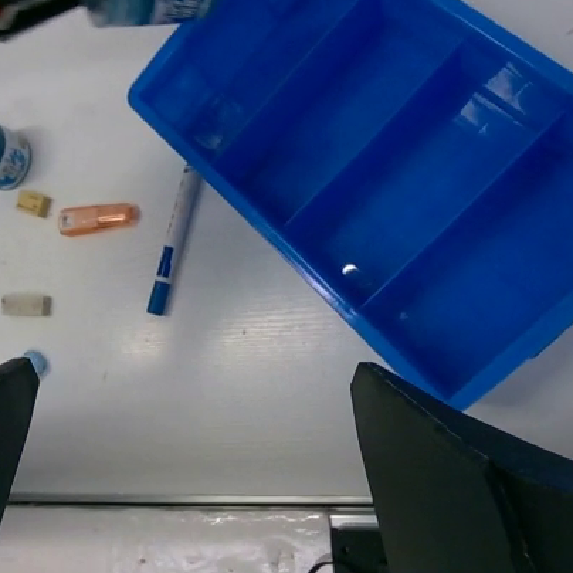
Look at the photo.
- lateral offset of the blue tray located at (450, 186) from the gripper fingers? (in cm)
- 18.5 cm right
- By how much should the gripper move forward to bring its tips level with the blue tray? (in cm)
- 26.0 cm
